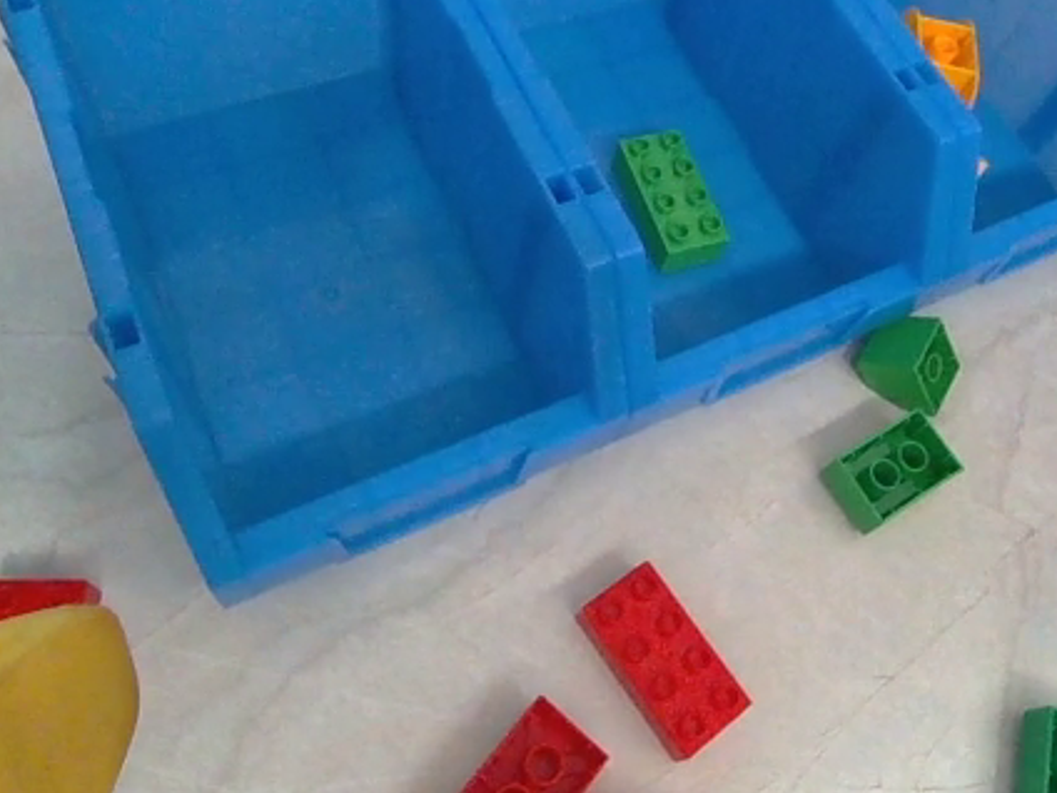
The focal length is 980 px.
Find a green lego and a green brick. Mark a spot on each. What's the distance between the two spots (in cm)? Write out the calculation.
Green lego: at (679, 220), depth: about 44.2 cm
Green brick: at (906, 460), depth: about 42.1 cm
Gap in the image plane: about 14.2 cm
Depth gap = 44.2 - 42.1 = 2.1 cm
Distance = sqrt(gap in the image plane^2 + depth gap^2) = sqrt(14.2^2 + 2.1^2) = 14.4 cm
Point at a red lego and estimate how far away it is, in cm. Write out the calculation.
Pixel: (639, 627)
Edge pixels: (610, 589), (715, 734)
Apparent size = sqrt((715 - 610)^2 + (734 - 589)^2) = 179 px
True size: about 6.2 cm
Distance from the camera = focal length * true size / apparent size = 980 * 6.2 / 179 = 33.9 cm
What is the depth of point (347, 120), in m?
0.460
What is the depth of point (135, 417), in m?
0.277
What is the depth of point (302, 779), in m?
0.333
